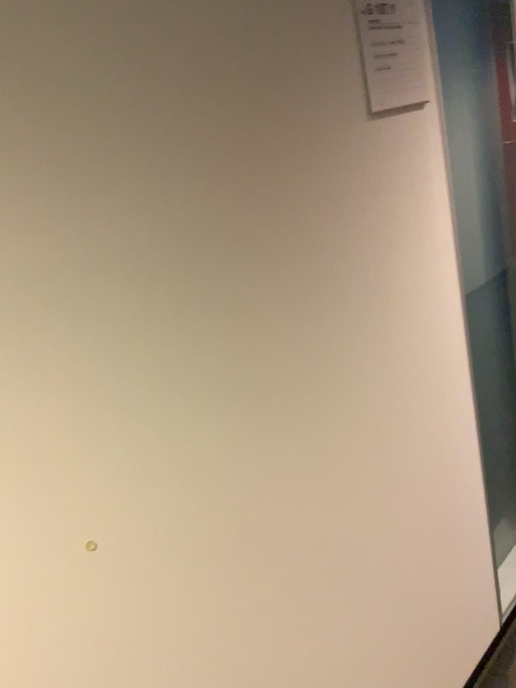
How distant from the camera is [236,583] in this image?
3.26 feet

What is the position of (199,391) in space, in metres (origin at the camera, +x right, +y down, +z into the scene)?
(-0.09, 0.07, 0.91)

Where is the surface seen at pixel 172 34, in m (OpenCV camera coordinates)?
(-0.12, -0.42, 0.83)

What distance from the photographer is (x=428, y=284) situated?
4.47ft

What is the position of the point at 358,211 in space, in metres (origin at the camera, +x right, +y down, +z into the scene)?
(0.19, -0.25, 1.16)

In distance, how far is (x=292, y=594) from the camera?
1095mm

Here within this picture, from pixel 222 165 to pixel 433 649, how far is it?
1256 millimetres

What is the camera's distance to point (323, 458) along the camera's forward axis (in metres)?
1.13

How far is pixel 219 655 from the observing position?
982mm

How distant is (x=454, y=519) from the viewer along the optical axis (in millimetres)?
1532

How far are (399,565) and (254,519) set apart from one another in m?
0.51

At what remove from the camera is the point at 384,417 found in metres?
1.27

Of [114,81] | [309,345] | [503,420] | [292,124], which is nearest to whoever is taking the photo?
[114,81]

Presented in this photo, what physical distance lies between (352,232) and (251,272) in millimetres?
280

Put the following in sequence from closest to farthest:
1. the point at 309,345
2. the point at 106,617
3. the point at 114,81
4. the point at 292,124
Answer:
the point at 114,81
the point at 106,617
the point at 292,124
the point at 309,345

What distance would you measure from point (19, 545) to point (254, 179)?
0.61 metres

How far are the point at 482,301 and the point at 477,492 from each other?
1.93 feet

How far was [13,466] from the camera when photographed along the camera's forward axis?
71 centimetres

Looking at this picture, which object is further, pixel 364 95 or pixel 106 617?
pixel 364 95

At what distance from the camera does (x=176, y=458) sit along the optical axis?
0.88 metres

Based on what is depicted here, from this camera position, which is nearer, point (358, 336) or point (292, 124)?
point (292, 124)

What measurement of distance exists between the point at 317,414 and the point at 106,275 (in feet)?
1.62

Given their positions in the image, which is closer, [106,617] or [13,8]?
[13,8]
